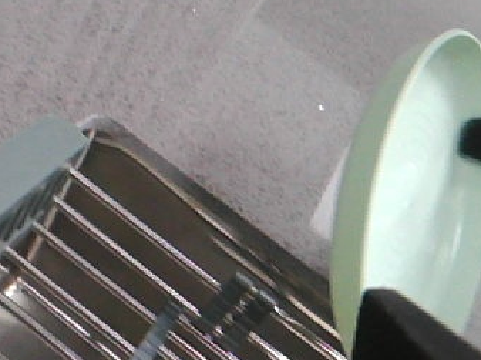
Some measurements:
how far ahead of the gripper tips is the plate located at (414,209) along its axis
Give it in inches. Leave out the unit. Answer: 9.5
State whether the plate located at (414,209) appears left or right of the gripper. Answer: right
